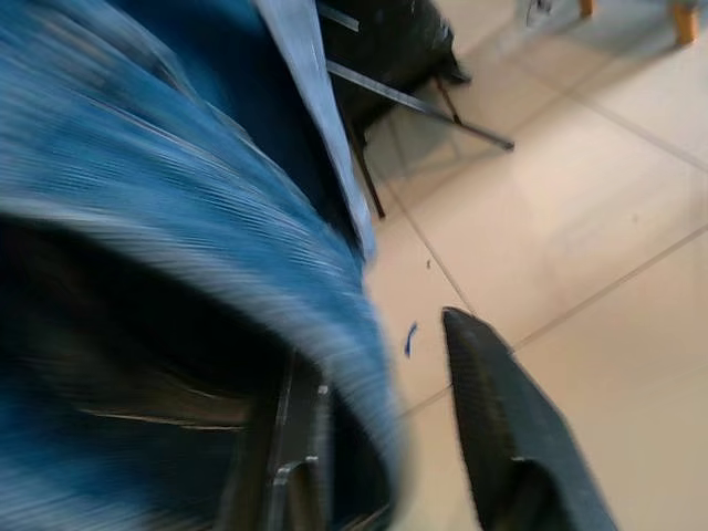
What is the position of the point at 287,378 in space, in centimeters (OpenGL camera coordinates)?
(-1.2, -2.1, -7.8)

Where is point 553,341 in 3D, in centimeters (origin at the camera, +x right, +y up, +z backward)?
(39.0, -15.9, -87.1)

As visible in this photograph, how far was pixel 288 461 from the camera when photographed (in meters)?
0.067

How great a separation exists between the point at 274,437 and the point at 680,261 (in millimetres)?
981

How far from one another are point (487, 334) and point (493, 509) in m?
0.034

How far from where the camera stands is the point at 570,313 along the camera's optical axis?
87.8 cm

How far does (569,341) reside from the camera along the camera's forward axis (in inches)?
33.83

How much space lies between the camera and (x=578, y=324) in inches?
34.02

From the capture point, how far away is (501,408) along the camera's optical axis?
0.074 meters

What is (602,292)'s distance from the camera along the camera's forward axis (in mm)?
866

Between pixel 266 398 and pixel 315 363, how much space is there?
0.010 m

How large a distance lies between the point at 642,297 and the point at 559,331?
0.525 ft

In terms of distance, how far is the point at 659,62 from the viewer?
100.4 cm

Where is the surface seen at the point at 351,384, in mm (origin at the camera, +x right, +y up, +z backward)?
(-1, -23, -82)

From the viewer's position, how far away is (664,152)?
0.911 m

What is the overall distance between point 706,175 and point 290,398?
3.489 ft

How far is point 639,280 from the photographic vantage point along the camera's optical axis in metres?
0.846
